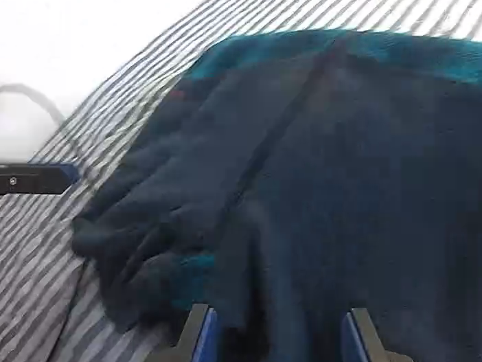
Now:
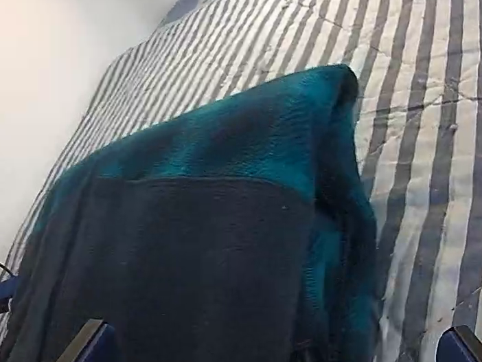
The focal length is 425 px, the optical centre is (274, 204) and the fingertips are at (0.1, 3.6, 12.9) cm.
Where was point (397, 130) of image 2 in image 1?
out of view
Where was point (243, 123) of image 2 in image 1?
out of view
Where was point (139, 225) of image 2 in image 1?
[422, 108]
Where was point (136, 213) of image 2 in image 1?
[416, 97]
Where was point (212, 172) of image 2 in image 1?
out of view
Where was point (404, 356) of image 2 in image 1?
out of view
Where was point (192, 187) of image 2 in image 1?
out of view
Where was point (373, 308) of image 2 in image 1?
out of view
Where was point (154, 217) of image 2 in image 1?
[443, 106]
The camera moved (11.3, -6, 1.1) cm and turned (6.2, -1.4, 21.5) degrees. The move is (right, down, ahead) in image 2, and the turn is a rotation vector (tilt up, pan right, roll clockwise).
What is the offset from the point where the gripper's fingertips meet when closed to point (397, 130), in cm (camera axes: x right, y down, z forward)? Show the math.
In image 1: out of view, so can't triangulate
Depth by eye ≈ 26.4 cm
Right of the camera ≈ 8.0 cm
Down from the camera ≈ -4.8 cm
Offset = (right, down, depth) − fingertips = (8.0, -4.8, 26.4) − (0.1, 3.6, 12.9) = (7.9, -8.4, 13.5) cm
Between the fingers? no
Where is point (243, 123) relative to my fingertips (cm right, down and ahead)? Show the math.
In image 1: out of view, so can't triangulate
Depth by eye ≈ 20.2 cm
Right of the camera = (x − centre x) × depth / focal length = (243 − 274) × 20.2 / 425 = -1.5 cm
Down from the camera = (y − centre y) × depth / focal length = (123 − 204) × 20.2 / 425 = -3.8 cm
Offset = (right, down, depth) − fingertips = (-1.5, -3.8, 20.2) − (0.1, 3.6, 12.9) = (-1.6, -7.4, 7.3) cm
Between the fingers? no
